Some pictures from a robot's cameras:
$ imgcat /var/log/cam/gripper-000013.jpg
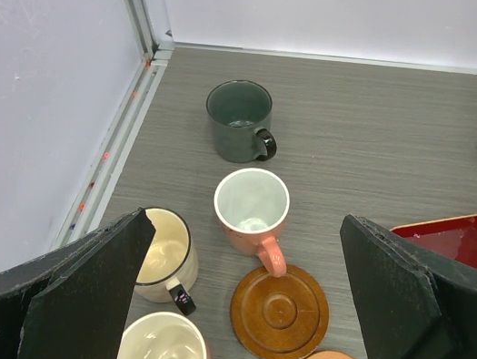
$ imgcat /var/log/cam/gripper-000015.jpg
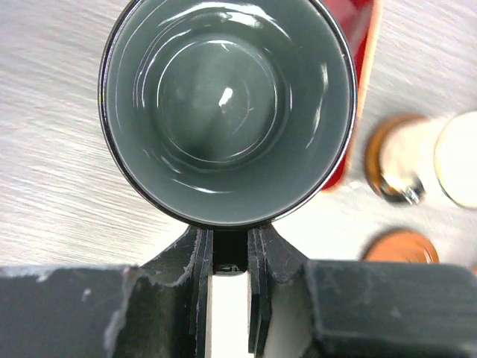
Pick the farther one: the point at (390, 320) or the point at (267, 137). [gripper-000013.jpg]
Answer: point at (267, 137)
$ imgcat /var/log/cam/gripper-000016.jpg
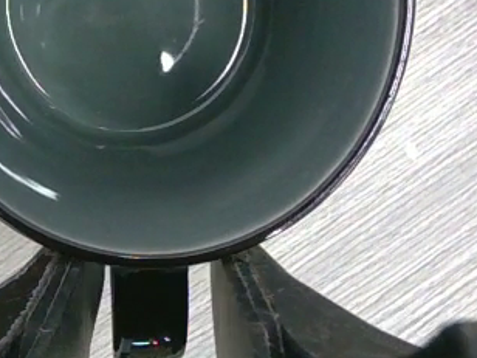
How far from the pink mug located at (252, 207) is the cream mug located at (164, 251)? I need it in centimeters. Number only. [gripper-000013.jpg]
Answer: 12.1
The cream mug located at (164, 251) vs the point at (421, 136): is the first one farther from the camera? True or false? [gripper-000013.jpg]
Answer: false
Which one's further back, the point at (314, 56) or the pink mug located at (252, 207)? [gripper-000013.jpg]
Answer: point at (314, 56)
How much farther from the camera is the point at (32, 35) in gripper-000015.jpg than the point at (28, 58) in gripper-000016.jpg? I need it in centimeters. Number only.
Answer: 15.8
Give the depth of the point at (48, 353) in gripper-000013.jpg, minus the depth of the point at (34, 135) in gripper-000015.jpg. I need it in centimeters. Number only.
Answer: -20.6
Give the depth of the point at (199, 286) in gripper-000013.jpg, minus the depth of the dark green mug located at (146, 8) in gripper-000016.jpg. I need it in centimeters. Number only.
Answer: 30.9
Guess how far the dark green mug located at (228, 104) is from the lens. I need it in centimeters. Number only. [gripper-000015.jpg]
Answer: 12.9
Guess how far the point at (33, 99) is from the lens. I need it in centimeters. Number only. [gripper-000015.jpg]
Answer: 28.3
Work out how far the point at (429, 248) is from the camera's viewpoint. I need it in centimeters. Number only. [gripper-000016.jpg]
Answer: 23.8
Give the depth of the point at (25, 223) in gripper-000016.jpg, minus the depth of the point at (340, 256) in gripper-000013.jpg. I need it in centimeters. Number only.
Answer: -34.3
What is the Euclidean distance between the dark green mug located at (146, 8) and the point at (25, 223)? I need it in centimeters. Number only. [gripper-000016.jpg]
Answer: 5.3
